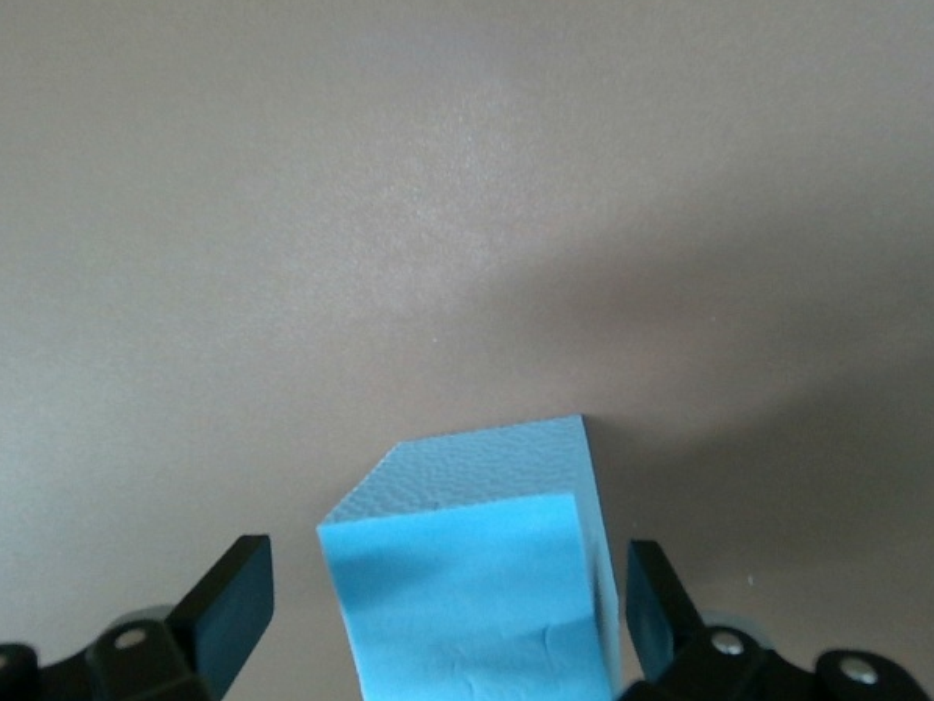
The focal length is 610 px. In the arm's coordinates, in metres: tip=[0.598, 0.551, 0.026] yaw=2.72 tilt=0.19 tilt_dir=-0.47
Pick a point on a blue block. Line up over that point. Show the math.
Blue block: pixel (467, 548)
Where the gripper would land: (454, 551)
Offset right in the image ~ 0.011 m
Offset up in the image ~ 0.019 m
Image right, in the arm's axes = (cos(yaw), sin(yaw)) = (cos(2.72), sin(2.72)) = (-0.912, 0.409)
Image up, in the arm's axes = (-sin(yaw), cos(yaw)) = (-0.409, -0.912)
Move = offset right * image right + offset up * image up = 0.011 * (-0.912, 0.409) + 0.019 * (-0.409, -0.912) = (-0.018, -0.013) m
New position = tip + move = (0.598, 0.551) + (-0.018, -0.013) = (0.580, 0.538) m
Length of the move = sqrt((-0.018)**2 + (-0.013)**2) = 0.022 m
Lined up already (within 0.02 m)? 0.022 >= 0.02, so no
